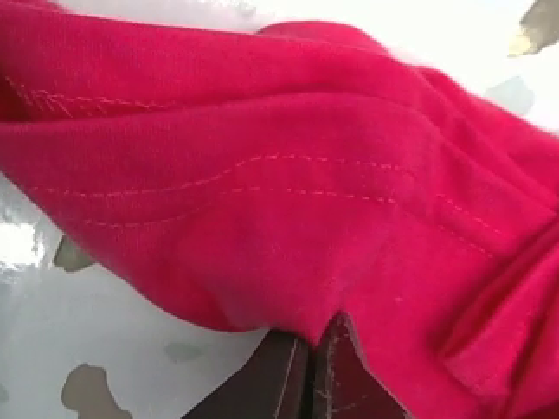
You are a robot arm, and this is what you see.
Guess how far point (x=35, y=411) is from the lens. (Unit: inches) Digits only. 6
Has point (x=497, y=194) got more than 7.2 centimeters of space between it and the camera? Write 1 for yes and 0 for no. 1
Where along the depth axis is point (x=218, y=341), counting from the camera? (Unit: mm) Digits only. 159
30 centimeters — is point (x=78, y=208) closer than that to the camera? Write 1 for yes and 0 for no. 1
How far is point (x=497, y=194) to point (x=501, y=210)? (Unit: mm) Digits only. 4
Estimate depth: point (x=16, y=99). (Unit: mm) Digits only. 134
